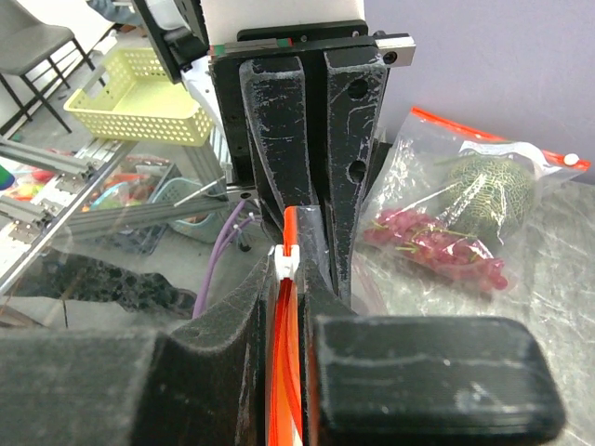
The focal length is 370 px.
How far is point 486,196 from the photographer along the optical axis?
44.9 centimetres

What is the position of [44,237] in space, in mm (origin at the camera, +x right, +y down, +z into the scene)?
(-471, 31, 654)

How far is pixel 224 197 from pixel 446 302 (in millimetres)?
868

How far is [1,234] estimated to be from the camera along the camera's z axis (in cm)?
65.8

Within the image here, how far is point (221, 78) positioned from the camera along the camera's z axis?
5.28 inches

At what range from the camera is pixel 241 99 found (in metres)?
0.142

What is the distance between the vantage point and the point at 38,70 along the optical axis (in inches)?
86.52

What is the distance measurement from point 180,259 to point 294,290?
58.72 inches

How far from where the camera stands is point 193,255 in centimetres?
153.4

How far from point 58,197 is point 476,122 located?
0.774 m

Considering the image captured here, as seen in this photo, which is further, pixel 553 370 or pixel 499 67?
pixel 499 67

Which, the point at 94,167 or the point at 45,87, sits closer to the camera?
the point at 94,167

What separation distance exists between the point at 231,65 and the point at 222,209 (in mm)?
1109

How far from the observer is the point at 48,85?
91.06 inches

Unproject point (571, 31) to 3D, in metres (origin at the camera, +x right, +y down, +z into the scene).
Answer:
(0.328, -0.233, 0.444)

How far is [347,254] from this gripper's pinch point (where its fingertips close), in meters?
0.022

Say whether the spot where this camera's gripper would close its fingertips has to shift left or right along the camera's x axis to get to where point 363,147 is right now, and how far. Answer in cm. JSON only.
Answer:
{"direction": "right", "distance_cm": 2.6}

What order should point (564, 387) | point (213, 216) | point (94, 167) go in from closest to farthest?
point (564, 387)
point (94, 167)
point (213, 216)

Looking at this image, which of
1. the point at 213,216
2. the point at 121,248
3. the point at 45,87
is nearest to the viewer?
the point at 213,216

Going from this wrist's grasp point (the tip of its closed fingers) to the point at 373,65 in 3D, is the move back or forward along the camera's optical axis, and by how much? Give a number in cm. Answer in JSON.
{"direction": "back", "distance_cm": 2.5}

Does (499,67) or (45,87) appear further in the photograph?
(45,87)

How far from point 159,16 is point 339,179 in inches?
15.40

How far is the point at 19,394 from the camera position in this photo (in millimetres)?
31

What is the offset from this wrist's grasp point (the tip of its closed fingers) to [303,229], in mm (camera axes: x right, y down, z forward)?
(3, -13, 3)

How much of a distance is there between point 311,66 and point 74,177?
736mm

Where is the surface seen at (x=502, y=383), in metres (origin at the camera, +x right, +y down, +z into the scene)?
(0.017, 0.014, 0.031)

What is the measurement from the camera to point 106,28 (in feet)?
8.668
